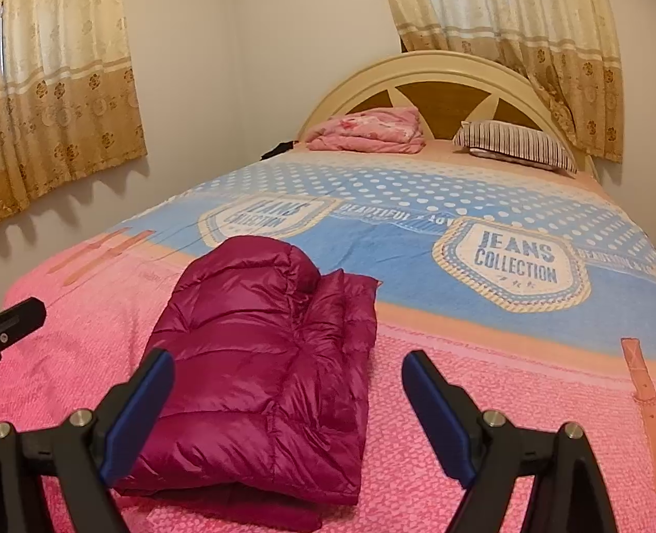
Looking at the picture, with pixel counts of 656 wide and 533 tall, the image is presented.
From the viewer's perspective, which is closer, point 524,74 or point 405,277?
point 405,277

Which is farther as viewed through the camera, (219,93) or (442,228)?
(219,93)

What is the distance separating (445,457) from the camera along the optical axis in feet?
0.252

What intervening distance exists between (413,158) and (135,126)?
4.744 ft

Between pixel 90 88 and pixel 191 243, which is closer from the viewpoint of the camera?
pixel 191 243

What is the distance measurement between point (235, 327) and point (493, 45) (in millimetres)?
1900

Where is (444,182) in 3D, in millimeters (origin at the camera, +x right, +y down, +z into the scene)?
(382, -267, 953)

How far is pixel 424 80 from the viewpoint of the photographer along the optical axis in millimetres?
1538

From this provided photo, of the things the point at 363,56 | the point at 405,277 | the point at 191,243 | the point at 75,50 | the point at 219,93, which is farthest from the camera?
the point at 219,93

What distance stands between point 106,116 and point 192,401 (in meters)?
1.690

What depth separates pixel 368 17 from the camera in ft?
4.949

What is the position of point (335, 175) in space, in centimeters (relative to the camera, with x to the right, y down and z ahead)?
(3.0, -30.6, 104.5)

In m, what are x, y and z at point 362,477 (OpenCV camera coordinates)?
(0.035, 0.177, 0.224)

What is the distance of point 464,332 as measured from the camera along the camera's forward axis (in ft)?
1.237

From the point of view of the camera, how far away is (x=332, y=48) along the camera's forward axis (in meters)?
1.707

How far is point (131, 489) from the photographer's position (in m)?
0.172

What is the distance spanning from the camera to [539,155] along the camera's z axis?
1.170 m

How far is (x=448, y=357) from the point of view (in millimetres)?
342

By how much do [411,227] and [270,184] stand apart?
0.545 metres

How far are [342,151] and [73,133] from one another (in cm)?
134.1

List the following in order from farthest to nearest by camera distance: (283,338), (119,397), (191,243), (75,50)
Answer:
1. (75,50)
2. (191,243)
3. (283,338)
4. (119,397)

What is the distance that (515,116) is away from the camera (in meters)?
1.387

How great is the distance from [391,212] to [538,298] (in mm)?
393
